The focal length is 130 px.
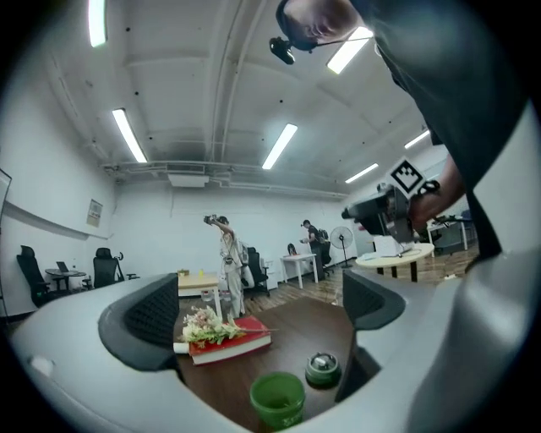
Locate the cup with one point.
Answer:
[277,399]

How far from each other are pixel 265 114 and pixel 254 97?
1.500 feet

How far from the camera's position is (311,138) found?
3.101m

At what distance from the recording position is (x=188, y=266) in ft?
9.241

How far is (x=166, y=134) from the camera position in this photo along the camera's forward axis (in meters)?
2.191

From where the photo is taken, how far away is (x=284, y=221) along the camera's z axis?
4.034 m

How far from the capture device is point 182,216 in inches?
118.81

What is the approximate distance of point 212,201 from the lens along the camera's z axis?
133.77 inches

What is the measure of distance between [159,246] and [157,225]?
0.555 metres

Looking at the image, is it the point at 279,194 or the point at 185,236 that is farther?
the point at 279,194

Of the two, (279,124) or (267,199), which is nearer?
(279,124)

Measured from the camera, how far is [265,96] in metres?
1.923

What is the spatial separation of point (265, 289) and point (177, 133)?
4.269m

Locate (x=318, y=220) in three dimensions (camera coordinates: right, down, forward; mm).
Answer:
(1883, 233, 4551)

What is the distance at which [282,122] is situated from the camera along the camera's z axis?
2.563m

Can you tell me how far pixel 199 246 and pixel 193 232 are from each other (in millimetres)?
380

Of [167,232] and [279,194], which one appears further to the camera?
[279,194]

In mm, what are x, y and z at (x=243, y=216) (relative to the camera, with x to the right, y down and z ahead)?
(-711, 58, 3611)
